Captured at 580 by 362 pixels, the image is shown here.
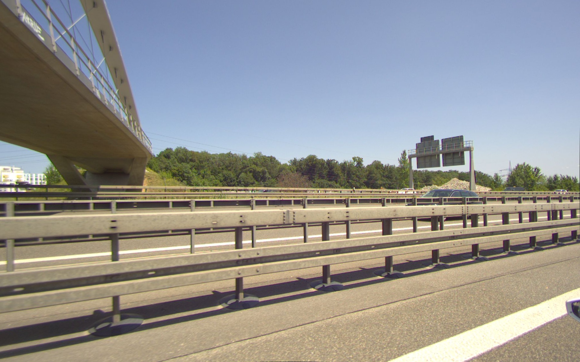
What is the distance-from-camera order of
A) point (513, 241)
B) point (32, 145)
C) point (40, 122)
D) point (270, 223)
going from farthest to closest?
1. point (32, 145)
2. point (40, 122)
3. point (513, 241)
4. point (270, 223)

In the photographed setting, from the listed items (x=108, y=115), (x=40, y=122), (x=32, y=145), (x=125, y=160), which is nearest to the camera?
(x=108, y=115)

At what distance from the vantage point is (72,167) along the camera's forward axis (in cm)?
3865

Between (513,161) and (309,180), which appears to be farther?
(513,161)

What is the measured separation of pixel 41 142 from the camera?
28.9 metres

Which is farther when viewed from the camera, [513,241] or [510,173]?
[510,173]

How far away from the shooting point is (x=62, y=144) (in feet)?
101

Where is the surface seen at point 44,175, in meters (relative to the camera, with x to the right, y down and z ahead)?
(-41.81, -1.30, 50.20)

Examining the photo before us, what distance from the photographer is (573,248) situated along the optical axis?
24.3 ft

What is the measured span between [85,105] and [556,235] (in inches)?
839

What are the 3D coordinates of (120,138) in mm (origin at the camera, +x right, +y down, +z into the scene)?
(-15632, -3872, 27103)

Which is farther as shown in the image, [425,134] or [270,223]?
[425,134]

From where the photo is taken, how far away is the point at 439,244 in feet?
16.7

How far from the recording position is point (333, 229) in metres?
10.2

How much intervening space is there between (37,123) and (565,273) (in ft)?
92.3

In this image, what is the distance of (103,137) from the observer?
26732mm

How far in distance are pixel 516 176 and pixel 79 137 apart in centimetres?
9064

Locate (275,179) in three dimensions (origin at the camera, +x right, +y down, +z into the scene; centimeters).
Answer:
(-176, -42, 3087)

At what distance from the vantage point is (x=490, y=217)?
47.9 ft

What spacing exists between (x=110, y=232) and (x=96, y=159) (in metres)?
50.1

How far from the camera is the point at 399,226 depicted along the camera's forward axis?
11.1m

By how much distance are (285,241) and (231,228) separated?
4.37 m

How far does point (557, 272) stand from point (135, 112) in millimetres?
34022
